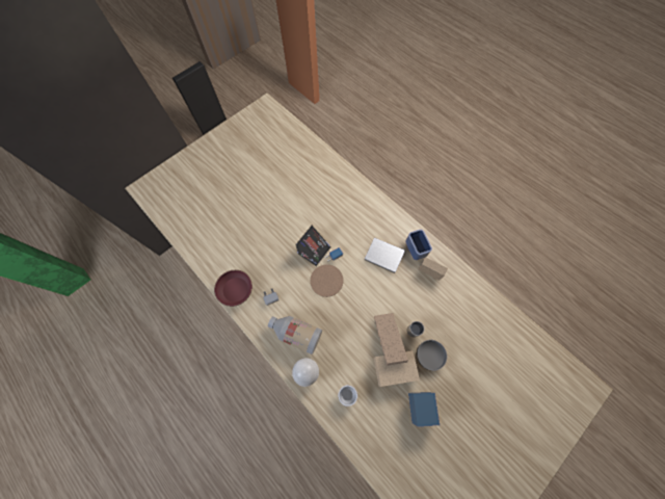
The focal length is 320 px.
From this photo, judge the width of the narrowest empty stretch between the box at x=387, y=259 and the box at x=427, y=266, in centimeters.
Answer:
5.6
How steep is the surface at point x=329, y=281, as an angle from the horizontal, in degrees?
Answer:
0
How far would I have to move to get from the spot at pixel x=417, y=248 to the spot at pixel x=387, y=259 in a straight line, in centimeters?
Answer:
10.1
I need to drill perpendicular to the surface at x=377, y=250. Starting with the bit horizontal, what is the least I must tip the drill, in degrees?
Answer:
90
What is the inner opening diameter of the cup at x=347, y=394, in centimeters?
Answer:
4.2
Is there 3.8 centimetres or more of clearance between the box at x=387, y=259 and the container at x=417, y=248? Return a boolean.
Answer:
false
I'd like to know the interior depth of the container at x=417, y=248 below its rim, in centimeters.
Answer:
4.4
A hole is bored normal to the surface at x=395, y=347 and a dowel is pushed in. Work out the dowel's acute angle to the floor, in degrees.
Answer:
66
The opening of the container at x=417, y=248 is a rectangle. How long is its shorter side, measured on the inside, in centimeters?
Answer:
4.1
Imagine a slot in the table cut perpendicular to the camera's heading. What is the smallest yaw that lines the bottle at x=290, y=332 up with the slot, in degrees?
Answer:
23
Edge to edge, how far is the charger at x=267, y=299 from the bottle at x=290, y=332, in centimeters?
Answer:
4.4
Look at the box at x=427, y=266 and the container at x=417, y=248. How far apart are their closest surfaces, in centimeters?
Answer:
1.0
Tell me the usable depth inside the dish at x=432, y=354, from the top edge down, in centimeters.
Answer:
1.8
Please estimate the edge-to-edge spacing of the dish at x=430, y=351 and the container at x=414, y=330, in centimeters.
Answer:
1.8
